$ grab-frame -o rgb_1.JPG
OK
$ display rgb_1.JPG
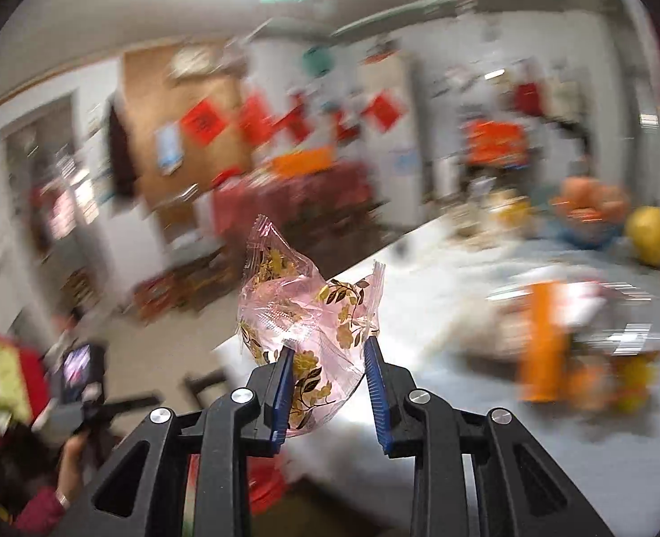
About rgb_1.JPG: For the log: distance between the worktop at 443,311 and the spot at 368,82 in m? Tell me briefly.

~2.69 m

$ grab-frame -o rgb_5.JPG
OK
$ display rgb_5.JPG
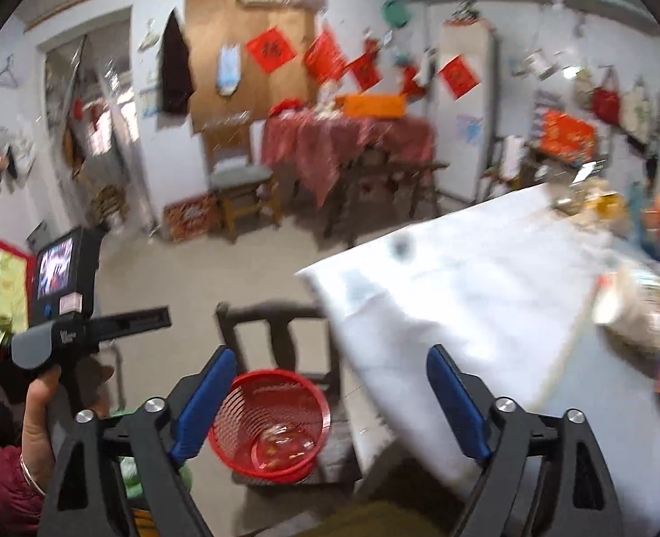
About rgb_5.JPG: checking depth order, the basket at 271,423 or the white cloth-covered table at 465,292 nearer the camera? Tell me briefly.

The white cloth-covered table, it seems.

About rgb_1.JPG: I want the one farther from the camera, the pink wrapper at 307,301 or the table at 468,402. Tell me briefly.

My answer is the table.

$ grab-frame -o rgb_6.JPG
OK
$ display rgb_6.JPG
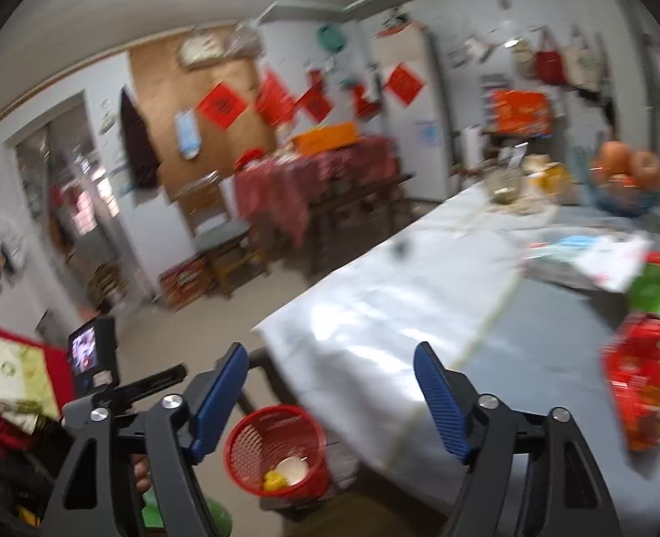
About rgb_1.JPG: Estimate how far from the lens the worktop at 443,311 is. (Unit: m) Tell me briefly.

It's 0.34 m away.

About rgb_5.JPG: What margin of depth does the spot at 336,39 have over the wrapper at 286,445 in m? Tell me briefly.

Something like 1.33 m.

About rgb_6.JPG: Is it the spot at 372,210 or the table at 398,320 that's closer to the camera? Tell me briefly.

The table at 398,320 is closest.

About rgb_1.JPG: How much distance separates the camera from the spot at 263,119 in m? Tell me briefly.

2.21 m from the camera.

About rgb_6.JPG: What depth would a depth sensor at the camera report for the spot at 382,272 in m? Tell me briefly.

About 0.36 m.

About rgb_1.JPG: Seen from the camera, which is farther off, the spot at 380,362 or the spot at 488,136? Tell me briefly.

The farther one is the spot at 488,136.

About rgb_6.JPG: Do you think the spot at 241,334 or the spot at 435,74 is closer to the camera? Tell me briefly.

The spot at 241,334, by the look of it.

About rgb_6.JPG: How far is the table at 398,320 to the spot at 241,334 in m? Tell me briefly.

Roughly 1.39 m.

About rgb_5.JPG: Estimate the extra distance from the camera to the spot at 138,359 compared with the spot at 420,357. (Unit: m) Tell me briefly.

It's 0.80 m deeper.

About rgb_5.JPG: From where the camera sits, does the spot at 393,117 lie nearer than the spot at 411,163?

Yes

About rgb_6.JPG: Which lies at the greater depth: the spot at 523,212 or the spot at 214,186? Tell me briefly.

The spot at 214,186 is further away.

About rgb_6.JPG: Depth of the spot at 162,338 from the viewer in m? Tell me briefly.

Maybe 1.63 m.

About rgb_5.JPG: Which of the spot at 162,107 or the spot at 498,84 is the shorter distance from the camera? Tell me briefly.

The spot at 162,107 is nearer the lens.

